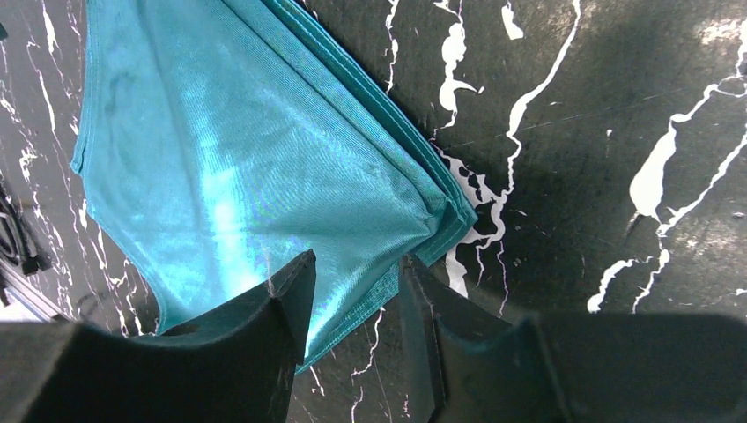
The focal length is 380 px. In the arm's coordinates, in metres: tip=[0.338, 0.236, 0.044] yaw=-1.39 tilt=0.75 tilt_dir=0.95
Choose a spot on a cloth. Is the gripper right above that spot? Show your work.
Cloth: pixel (253, 159)
Where the gripper would land: (384, 239)
Gap right in the picture ≈ -0.082 m
Gap up in the picture ≈ 0.026 m
Picture right, in the arm's axes = (cos(yaw), sin(yaw)) = (cos(-1.39), sin(-1.39)) = (0.180, -0.984)
Picture up, in the arm's axes = (-sin(yaw), cos(yaw)) = (0.984, 0.180)
Move = gap right × picture right + gap up × picture up = -0.082 × (0.180, -0.984) + 0.026 × (0.984, 0.180) = (0.011, 0.085) m
Target = tip + move = (0.338, 0.236) + (0.011, 0.085) = (0.349, 0.321) m
Length of the move = √(0.011² + 0.085²) = 0.086 m
Lined up (within 0.02 m)? 0.086 ≥ 0.02, so no
